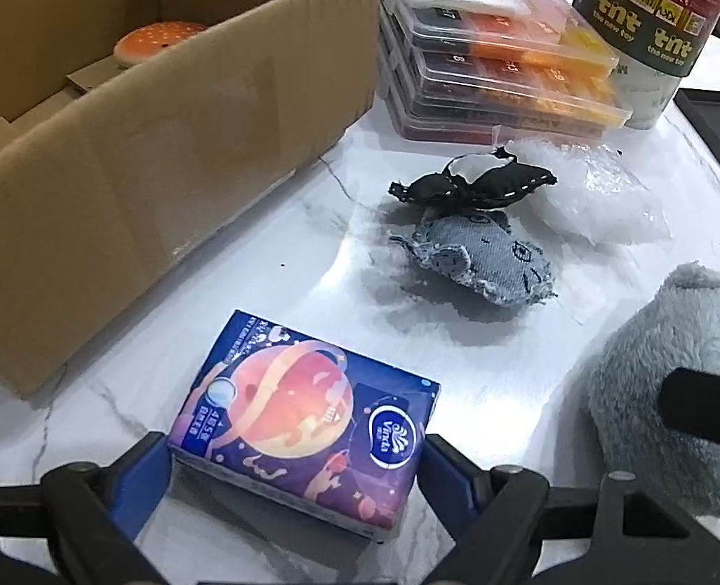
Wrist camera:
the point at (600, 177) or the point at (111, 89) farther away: point at (600, 177)
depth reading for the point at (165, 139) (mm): 138
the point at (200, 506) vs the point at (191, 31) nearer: point at (200, 506)
